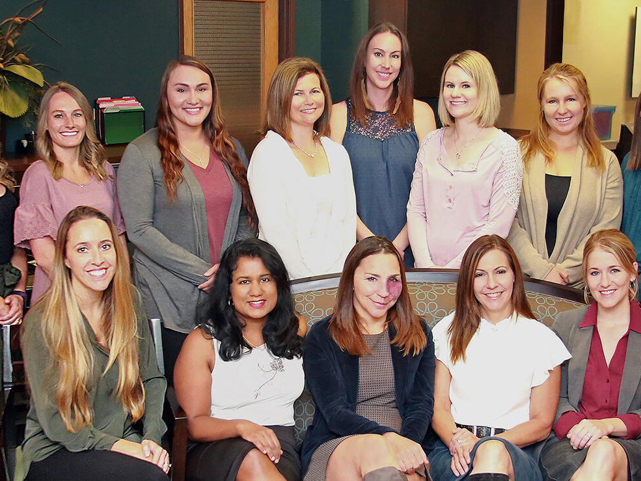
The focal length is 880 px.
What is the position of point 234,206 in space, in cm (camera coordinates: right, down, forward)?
(-30, -12, 306)

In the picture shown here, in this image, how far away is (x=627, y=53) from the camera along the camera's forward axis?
6.53 metres

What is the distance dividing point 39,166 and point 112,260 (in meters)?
0.63

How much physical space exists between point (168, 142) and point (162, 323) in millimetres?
610

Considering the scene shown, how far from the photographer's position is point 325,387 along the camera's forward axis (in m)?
2.60

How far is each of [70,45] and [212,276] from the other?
2.88 meters

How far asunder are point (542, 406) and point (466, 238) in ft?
2.37

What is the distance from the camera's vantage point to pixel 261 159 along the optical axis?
3.01 meters

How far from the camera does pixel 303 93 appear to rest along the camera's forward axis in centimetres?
303

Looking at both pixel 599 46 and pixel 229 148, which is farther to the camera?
pixel 599 46

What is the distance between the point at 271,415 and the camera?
8.81 feet

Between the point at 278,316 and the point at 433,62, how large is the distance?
3.77 metres

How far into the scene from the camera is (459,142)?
3.11 meters

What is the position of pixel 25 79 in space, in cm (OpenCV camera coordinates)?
(-160, -87, 482)

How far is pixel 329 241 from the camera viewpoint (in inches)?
121

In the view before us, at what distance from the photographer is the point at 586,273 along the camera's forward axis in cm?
264

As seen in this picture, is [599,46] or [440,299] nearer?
[440,299]

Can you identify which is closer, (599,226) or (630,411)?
(630,411)

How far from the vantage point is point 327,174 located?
305cm

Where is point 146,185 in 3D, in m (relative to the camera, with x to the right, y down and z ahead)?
(-0.57, -0.18, 2.91)

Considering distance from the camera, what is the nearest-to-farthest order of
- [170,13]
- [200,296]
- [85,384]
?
[85,384] < [200,296] < [170,13]

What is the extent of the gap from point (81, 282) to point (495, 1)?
4708 mm

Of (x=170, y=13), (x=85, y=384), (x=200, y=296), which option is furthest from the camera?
(x=170, y=13)
